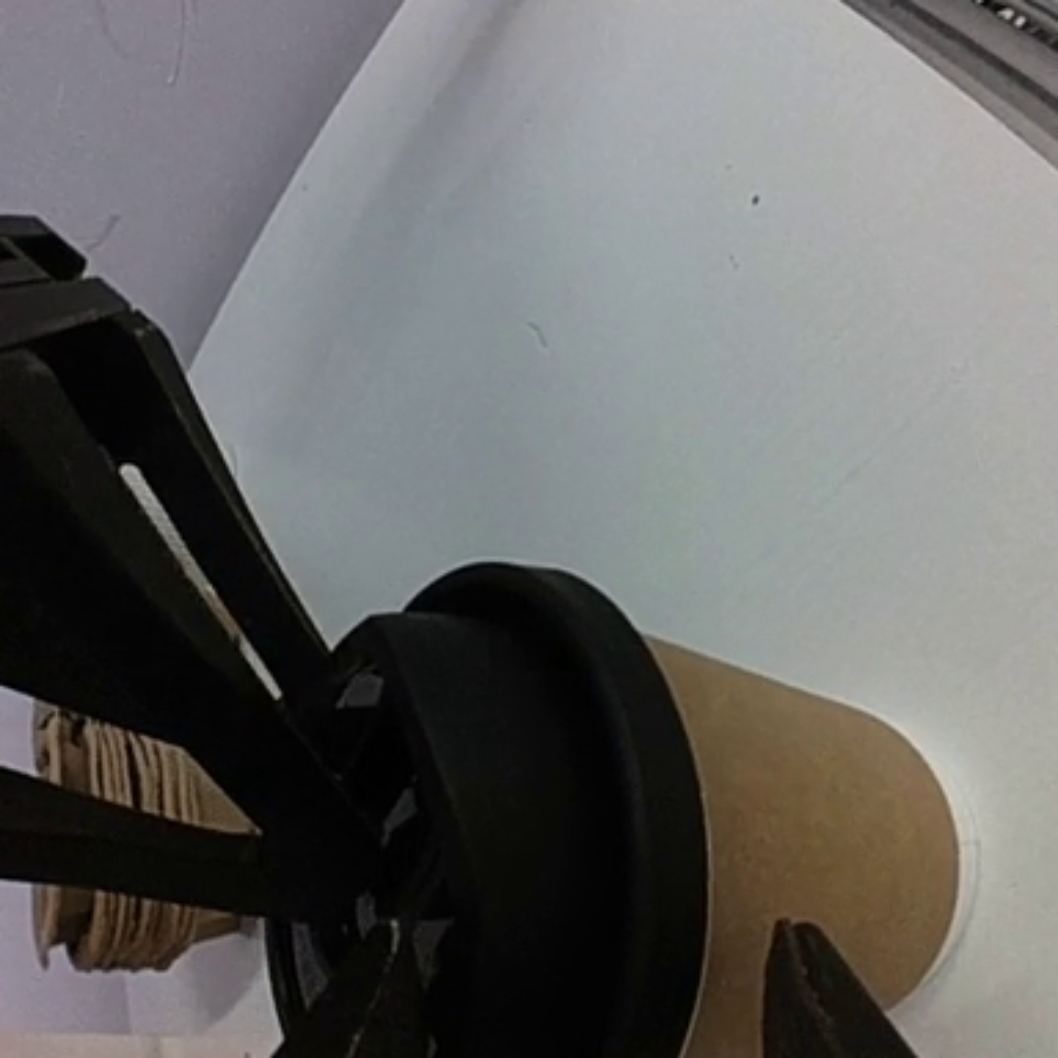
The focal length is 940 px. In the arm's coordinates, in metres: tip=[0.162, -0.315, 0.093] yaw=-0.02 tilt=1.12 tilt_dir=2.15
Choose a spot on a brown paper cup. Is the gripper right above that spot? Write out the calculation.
Brown paper cup: at (814, 819)
Where the gripper would land: (602, 970)
Error right in the picture: about 0.001 m
Error up in the picture: about 0.017 m
Picture right, in the arm's axes = (cos(yaw), sin(yaw)) = (cos(-0.02), sin(-0.02)) = (1.000, -0.020)
Picture up, in the arm's axes = (-sin(yaw), cos(yaw)) = (0.020, 1.000)
Move = error right * picture right + error up * picture up = 0.001 * (1.000, -0.020) + 0.017 * (0.020, 1.000) = (0.001, 0.017) m
Target = tip + move = (0.162, -0.315) + (0.001, 0.017) = (0.163, -0.298) m
Distance to move = sqrt(0.001^2 + 0.017^2) = 0.017 m
Lined up (within 0.02 m)? 0.017 < 0.02, so yes
